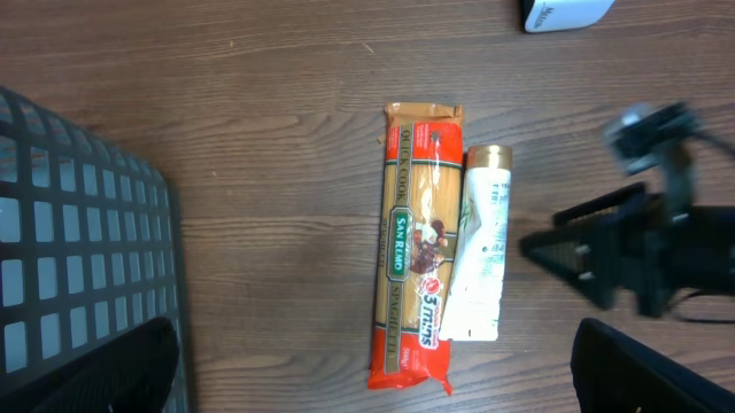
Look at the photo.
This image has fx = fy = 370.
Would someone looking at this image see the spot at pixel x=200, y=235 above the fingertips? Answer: yes
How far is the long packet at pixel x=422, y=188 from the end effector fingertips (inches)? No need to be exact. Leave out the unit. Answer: 13
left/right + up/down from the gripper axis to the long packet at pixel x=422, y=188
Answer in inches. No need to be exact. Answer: right 2, down 3
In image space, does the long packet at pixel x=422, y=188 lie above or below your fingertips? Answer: above
